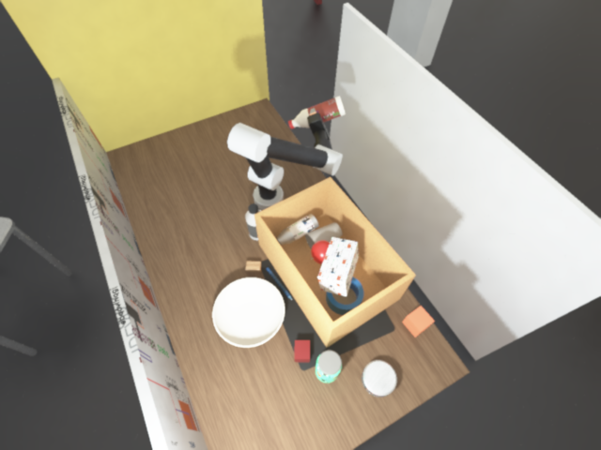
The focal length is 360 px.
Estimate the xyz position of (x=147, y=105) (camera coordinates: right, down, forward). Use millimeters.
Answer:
(-551, -432, 1307)

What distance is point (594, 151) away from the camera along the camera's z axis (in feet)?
7.412

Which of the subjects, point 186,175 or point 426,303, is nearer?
point 186,175

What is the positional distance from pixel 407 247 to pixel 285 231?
836 millimetres

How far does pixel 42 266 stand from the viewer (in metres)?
1.805

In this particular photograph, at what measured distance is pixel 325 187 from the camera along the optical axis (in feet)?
3.598

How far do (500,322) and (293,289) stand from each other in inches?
32.92

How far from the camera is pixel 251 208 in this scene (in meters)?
1.061

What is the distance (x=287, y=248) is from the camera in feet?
3.762

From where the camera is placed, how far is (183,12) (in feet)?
3.700

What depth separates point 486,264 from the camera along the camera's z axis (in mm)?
1269

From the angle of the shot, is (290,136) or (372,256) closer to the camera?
(372,256)

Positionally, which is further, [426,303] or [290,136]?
[426,303]

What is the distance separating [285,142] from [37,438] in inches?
59.13

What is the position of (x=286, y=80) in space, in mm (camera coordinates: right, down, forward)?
(-98, -1046, 2610)

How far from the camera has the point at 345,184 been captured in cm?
205.7

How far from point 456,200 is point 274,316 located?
0.755m
